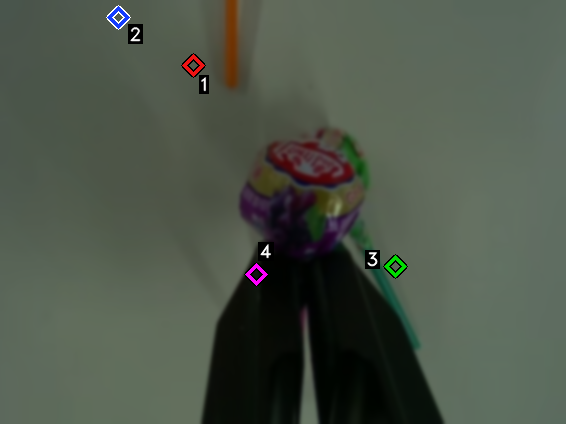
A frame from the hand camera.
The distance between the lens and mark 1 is 11.2 cm.
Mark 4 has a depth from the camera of 7.4 cm.
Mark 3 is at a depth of 13.2 cm.
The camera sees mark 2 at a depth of 10.7 cm.
